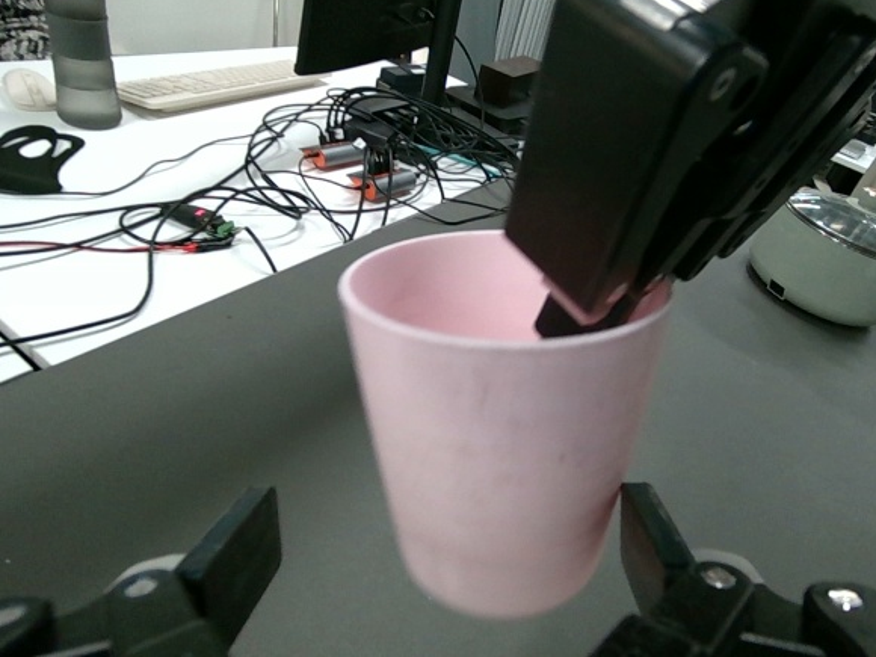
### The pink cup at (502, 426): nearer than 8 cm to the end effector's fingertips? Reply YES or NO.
YES

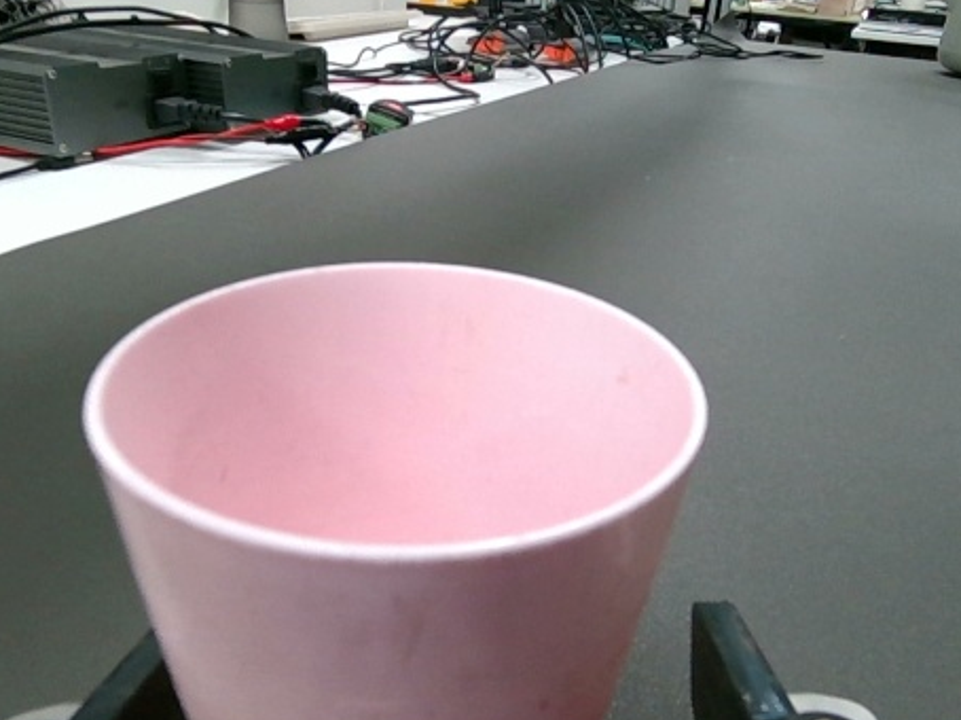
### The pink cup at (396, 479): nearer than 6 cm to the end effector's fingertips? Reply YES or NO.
YES

